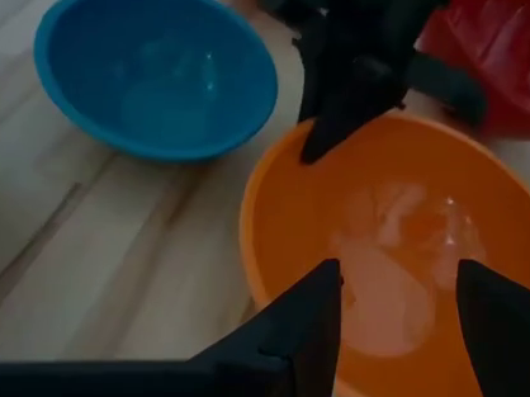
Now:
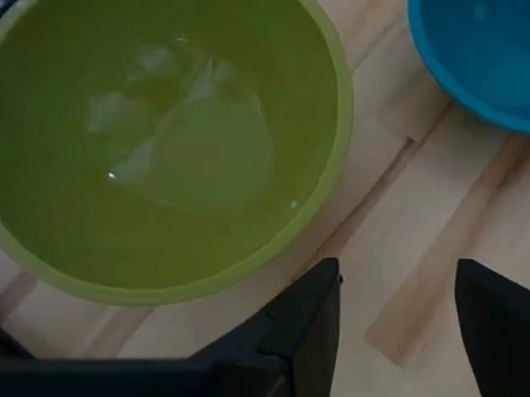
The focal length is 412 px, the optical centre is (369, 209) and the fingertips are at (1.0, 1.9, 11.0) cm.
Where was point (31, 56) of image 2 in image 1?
out of view
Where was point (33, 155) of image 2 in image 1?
out of view
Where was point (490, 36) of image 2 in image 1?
[139, 93]
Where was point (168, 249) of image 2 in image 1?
out of view
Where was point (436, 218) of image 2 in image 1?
[114, 250]
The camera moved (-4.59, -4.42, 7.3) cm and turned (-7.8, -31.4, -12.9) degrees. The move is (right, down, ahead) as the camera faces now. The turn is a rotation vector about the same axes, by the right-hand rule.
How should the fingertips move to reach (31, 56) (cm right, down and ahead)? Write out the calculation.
Same point in image 1: out of view, so can't triangulate
Depth: about 21.3 cm
Right of the camera: about -17.8 cm
Down from the camera: about -8.0 cm
From the fingertips = (right, down, depth) - fingertips = (-17.8, -8.0, 21.3) - (1.0, 1.9, 11.0) = (-18.8, -9.9, 10.3) cm
Between the fingers? no
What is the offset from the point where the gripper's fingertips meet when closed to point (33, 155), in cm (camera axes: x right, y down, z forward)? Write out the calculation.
Same point in image 1: out of view, so can't triangulate
Depth: about 21.9 cm
Right of the camera: about -18.1 cm
Down from the camera: about -2.9 cm
From the fingertips = (right, down, depth) - fingertips = (-18.1, -2.9, 21.9) - (1.0, 1.9, 11.0) = (-19.1, -4.8, 10.9) cm
Between the fingers? no
